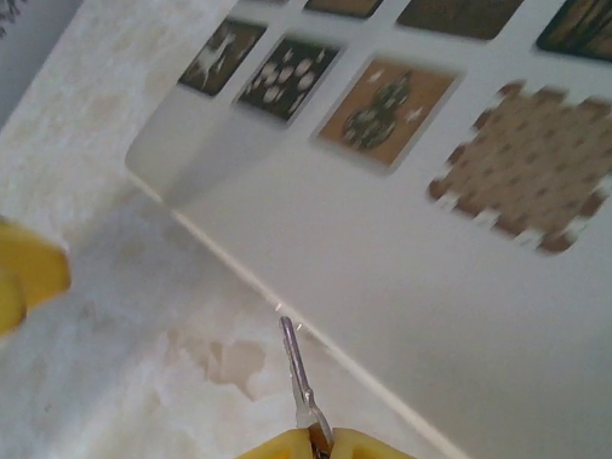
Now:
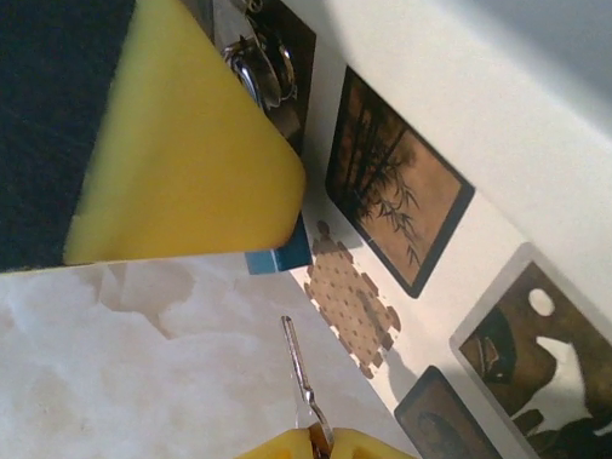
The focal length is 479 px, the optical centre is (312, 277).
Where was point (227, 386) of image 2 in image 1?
hidden
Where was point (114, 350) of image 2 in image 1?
[220, 413]
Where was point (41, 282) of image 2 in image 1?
[173, 369]
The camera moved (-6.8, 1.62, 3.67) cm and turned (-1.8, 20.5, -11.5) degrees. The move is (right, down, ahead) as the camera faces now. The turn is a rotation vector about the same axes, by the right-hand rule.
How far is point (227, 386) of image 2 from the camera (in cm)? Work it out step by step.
Same point in image 1: hidden, so can't triangulate
Depth ≈ 16.3 cm
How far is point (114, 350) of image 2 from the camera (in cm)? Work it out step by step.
Same point in image 1: (220, 413)
Lens distortion: small
With the camera's turn undone = (220, 413) rotated by (1.8, -20.5, 11.5) degrees = (-7, 374)
Parallax in x = -7 − 114 = -121 px
Pixels from centre = -7 − 312 = -319 px
Depth = (focal length × move right − pixels from centre × move ahead) ÷ parallax = (479 × (-6.8) − (-319) × 3.67) ÷ (-121) = (-3257.2 − (-1170.73)) ÷ (-121) = -2086.47 ÷ (-121) = 17.2 cm
